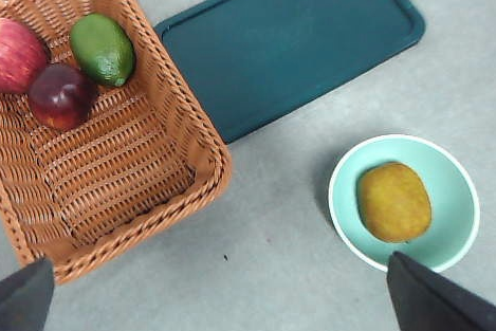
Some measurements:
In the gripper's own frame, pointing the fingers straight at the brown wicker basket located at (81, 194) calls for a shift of 13.9cm to the left and 13.1cm down.
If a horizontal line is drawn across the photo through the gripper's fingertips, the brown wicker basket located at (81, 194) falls above it.
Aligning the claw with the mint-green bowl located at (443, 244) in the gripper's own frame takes 18.7cm to the right and 14.7cm down.
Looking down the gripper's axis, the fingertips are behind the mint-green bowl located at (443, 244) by 25.3cm.
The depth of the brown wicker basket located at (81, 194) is 47.0cm.
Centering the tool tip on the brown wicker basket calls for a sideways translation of 13.9cm to the left.
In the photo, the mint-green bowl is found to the right of the gripper.
